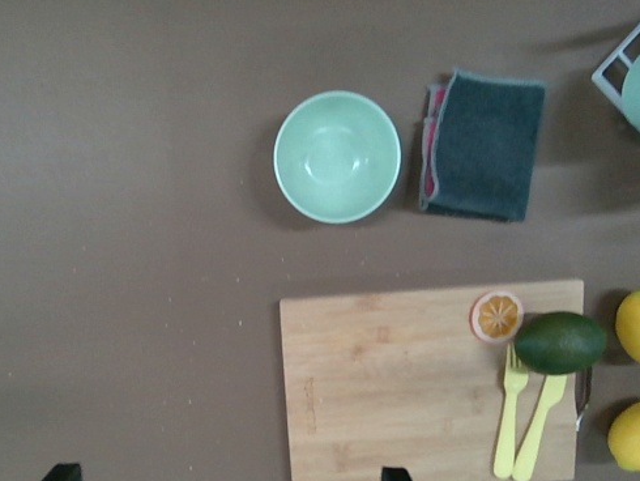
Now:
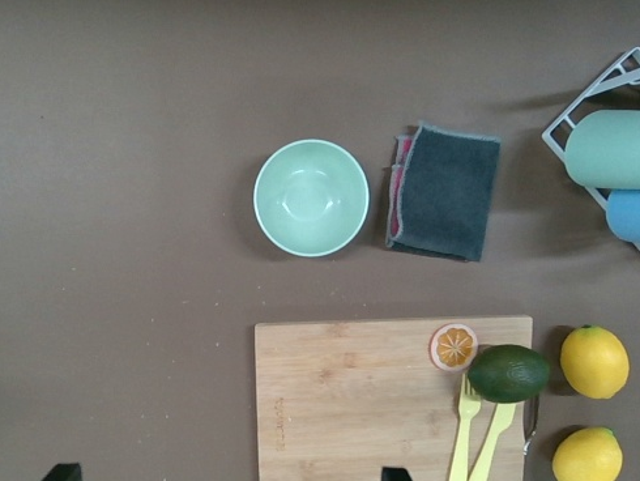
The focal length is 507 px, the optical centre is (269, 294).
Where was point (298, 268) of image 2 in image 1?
[324, 237]
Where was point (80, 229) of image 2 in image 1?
[88, 205]
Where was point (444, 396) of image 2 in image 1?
[488, 370]
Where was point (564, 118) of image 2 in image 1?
[618, 55]
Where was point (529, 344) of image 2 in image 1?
[581, 310]
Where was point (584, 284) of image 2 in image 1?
out of view
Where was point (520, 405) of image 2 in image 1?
[571, 377]
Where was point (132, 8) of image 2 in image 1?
out of view
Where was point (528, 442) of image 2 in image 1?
[580, 417]
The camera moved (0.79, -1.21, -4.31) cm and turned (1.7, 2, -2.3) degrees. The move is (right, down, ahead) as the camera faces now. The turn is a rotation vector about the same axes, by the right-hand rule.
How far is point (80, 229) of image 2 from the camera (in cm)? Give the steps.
Same point in image 1: (88, 205)
Lens distortion: small
Without the rotation = (88, 205) rotated by (-1.7, -2, 2.3) degrees = (72, 212)
Shift in y = 212 - 229 = -17 px
Pixels from centre = 212 - 294 = -82 px
Depth = (focal length · move down - pixels from centre · move ahead) / shift = (507 · (-1.21) - (-82) · (-4.31)) / (-17) = (-613.47 - 353.42) / (-17) = -966.89 / (-17) = 56.9 cm
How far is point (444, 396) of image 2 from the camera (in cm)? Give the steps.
Same point in image 1: (488, 370)
Lens distortion: small
Without the rotation = (488, 370) rotated by (-1.7, -2, 2.3) degrees = (465, 393)
Shift in x = 465 - 444 = 21 px
Pixels from centre = 465 - 269 = 196 px
Depth = (focal length · move right - pixels from centre · move ahead) / shift = (507 · 0.79 - 196 · (-4.31)) / 21 = (400.53 - (-844.76)) / 21 = 1245.29 / 21 = 59.3 cm
